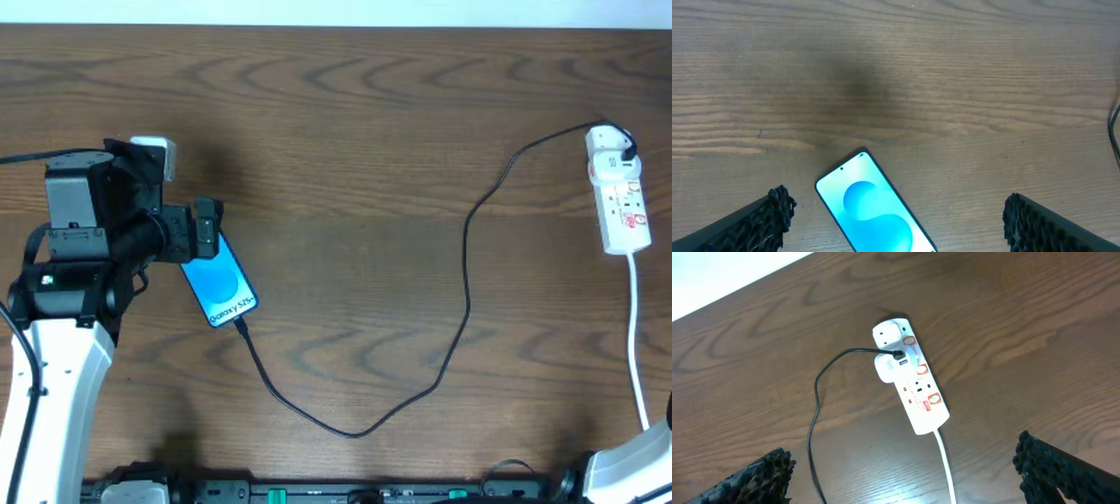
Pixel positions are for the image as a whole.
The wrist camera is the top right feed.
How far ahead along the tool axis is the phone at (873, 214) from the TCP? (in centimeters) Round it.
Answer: 12
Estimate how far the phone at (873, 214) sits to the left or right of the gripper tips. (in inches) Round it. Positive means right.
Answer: -1
